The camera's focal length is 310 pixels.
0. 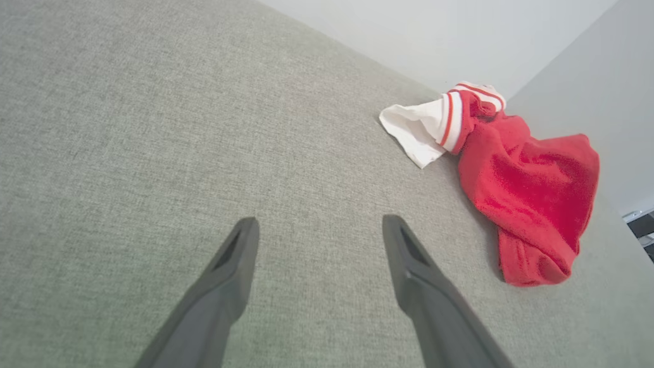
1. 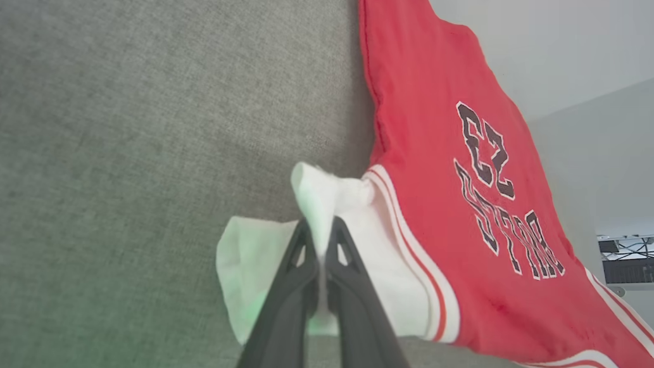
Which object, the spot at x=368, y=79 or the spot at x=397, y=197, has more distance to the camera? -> spot at x=368, y=79
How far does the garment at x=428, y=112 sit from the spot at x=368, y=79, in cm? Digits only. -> 5.4
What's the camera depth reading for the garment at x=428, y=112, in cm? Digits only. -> 23.0
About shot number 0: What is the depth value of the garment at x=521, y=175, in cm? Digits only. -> 25.9
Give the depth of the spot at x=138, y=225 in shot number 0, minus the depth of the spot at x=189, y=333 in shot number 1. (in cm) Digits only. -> 2.7
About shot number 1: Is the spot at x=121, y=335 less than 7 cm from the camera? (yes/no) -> No
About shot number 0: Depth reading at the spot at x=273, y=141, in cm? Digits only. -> 21.8
